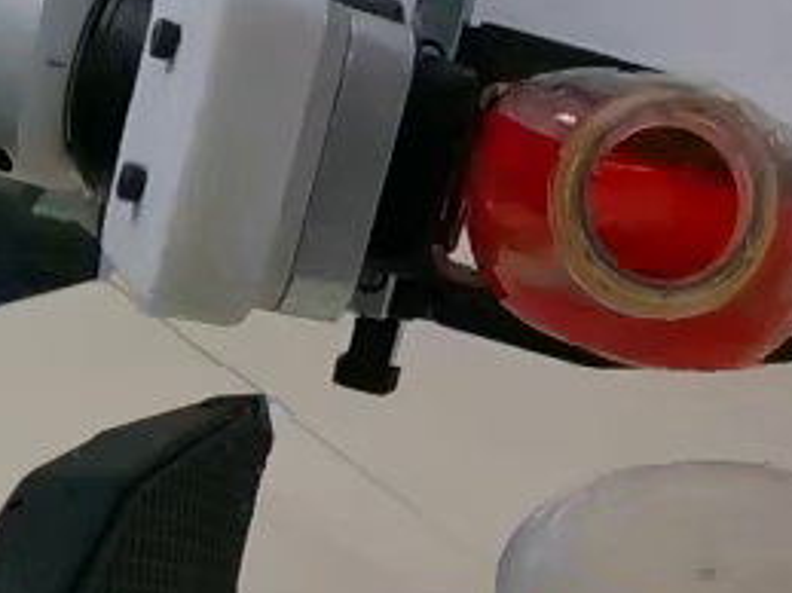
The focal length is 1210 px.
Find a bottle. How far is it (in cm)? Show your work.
Location: (707, 249)
Endpoints: (606, 357), (688, 85)
Apparent size = sqrt((688 - 606)^2 + (357 - 85)^2) = 284 px
Physical size: about 4.2 cm
Depth = focal length * physical size / apparent size = 1210 * 4.2 / 284 = 17.9 cm
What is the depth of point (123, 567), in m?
0.071
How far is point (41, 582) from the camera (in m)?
0.066
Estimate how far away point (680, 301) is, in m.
0.165
